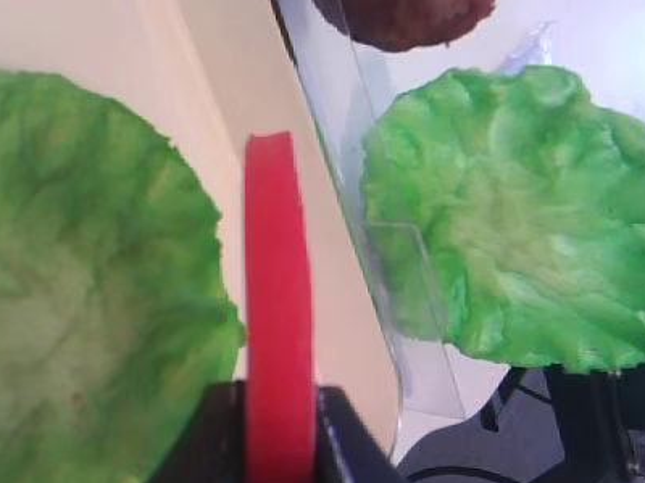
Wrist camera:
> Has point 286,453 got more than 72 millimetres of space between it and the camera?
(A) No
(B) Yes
(B)
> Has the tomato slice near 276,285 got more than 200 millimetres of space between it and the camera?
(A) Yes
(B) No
(B)
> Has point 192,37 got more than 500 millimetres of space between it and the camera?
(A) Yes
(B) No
(B)
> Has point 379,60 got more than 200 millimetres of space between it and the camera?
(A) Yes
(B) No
(A)
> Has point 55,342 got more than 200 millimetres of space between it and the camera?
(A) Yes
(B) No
(B)
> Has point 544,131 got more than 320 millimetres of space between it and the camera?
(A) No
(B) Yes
(A)
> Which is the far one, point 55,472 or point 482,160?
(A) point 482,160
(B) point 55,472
(A)
